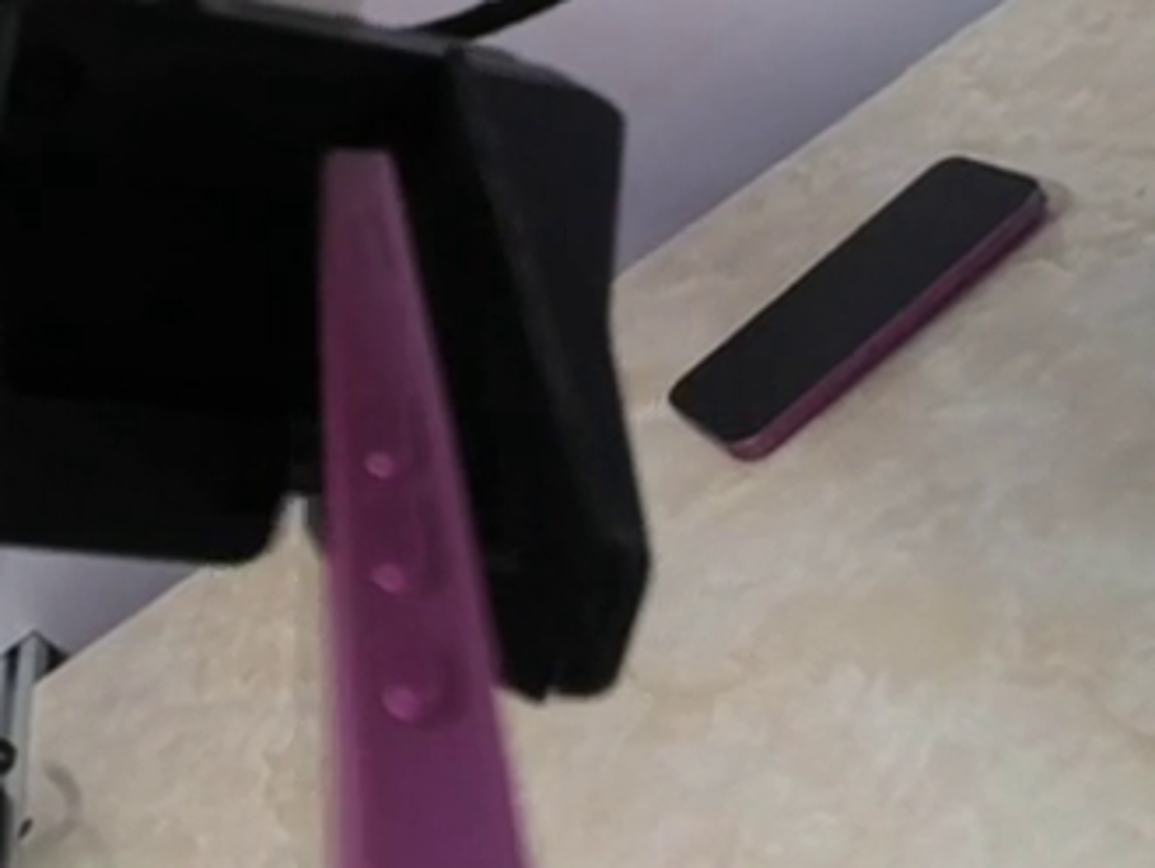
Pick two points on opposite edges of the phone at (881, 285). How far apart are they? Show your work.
Actual size ≈ 14.7 cm
Endpoints: (708, 433), (1014, 172)
Size in pixels = √((1014 - 708)² + (433 - 172)²) = 402 px
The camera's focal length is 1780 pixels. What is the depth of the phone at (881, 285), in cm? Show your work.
Depth = focal length · actual size / size in pixels = 1780 · 14.7 / 402 = 65.1 cm
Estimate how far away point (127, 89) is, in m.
0.194
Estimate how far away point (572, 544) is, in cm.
15.0
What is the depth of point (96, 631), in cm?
86.5
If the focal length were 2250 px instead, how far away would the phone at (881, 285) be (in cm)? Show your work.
Depth = focal length · actual size / size in pixels = 2250 · 14.7 / 402 = 82.3 cm
